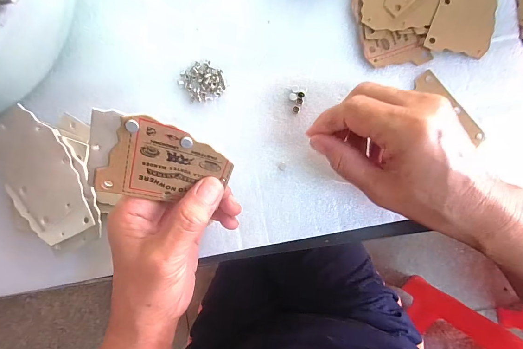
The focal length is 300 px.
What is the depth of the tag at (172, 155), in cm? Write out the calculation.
Edges: (94, 172), (233, 166)
Actual size ≈ 8.8 cm
Size in pixels = √((233 - 94)² + (172 - 166)²) = 139 px
Depth = focal length · actual size / size in pixels = 300 · 8.8 / 139 = 19.0 cm
